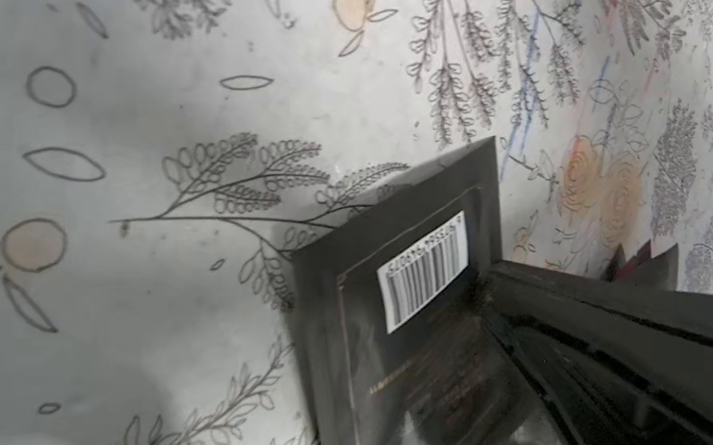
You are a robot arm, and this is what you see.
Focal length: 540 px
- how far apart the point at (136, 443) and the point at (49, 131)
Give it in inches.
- 2 inches
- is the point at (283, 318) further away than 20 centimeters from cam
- no
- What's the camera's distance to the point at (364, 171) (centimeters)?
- 13 centimeters
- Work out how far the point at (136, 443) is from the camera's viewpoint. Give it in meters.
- 0.10 meters
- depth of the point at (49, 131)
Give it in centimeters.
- 8 centimeters
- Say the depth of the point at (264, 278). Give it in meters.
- 0.11 meters
